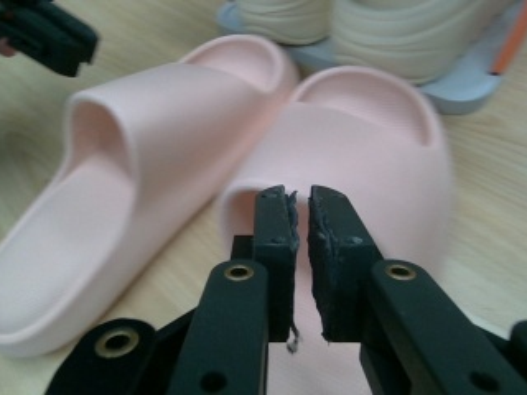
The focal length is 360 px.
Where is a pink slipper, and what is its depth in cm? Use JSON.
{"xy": [163, 127], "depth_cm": 18.6}
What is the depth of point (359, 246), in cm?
7.4
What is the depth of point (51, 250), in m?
0.218
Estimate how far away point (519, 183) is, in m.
0.198
